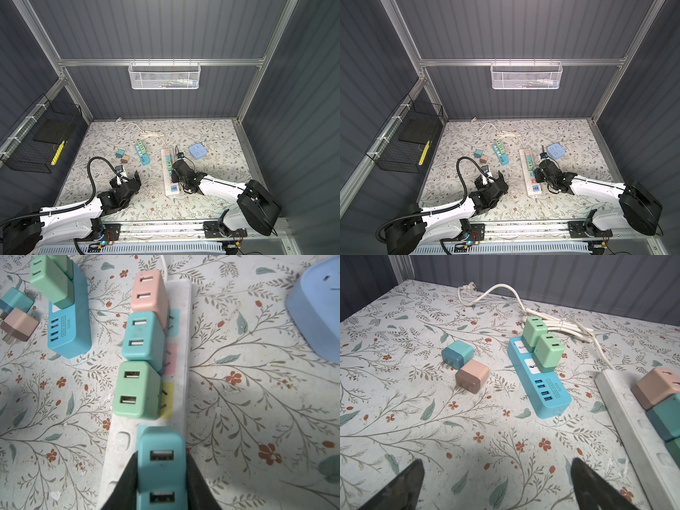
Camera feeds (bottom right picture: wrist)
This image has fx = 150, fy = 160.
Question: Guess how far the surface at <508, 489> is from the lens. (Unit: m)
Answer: 0.172 m

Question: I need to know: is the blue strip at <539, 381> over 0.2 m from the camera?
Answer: Yes

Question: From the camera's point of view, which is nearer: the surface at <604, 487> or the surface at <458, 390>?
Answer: The surface at <604, 487>

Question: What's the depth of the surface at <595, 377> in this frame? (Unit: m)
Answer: 0.312 m

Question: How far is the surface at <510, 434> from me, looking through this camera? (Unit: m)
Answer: 0.212 m

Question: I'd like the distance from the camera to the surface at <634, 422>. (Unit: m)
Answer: 0.222 m

